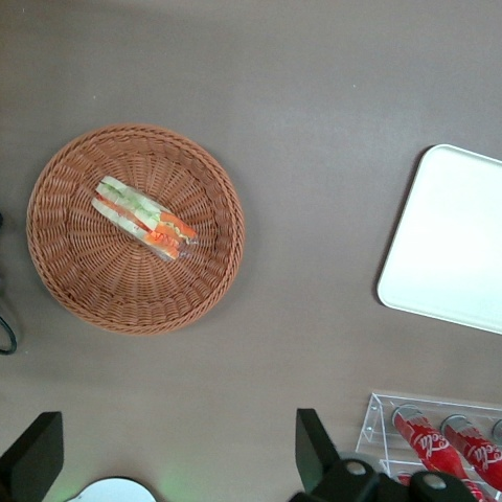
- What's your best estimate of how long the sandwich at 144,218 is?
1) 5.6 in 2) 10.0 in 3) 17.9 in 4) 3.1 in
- 1) 5.6 in
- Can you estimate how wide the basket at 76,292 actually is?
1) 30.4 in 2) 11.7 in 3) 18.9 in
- 2) 11.7 in
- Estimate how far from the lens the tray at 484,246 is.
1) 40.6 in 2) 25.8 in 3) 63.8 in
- 2) 25.8 in
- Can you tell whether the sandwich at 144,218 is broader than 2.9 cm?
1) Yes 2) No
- 1) Yes
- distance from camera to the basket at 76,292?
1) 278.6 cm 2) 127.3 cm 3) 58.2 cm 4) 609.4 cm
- 3) 58.2 cm
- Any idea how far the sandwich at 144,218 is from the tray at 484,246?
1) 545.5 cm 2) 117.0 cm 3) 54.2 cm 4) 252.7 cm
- 3) 54.2 cm
